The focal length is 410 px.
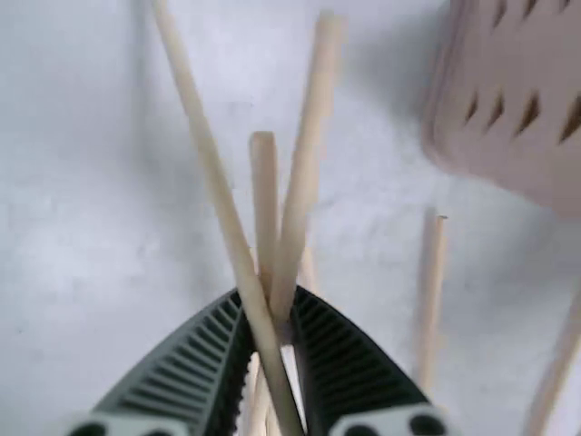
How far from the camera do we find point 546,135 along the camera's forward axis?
0.303ft

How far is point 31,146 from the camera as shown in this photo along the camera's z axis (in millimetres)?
165

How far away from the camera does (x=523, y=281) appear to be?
18.2 centimetres

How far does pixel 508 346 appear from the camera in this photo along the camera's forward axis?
0.19 meters

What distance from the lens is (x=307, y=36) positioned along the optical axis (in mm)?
157

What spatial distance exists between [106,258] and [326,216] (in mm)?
96

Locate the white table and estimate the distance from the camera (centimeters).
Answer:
(92,228), 17.4 centimeters

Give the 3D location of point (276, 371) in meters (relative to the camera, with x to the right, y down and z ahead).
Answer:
(-0.004, 0.040, 0.109)

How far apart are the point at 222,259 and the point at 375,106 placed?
3.54 inches

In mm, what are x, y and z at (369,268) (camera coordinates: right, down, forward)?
(35, 22, 180)

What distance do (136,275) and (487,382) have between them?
0.556ft

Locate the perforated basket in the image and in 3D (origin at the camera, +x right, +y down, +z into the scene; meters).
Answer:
(517, 101), at (0.058, -0.030, 0.105)

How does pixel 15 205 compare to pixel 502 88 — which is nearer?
pixel 502 88

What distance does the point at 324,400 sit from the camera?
0.09 meters

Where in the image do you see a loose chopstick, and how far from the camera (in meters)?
(428, 291), 0.183 meters

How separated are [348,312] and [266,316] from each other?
7.8 centimetres

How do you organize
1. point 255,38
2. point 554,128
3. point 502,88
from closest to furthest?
point 554,128
point 502,88
point 255,38

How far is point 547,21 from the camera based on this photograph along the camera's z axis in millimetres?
96

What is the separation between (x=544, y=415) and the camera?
0.656 ft

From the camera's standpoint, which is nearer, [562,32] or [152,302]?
[562,32]
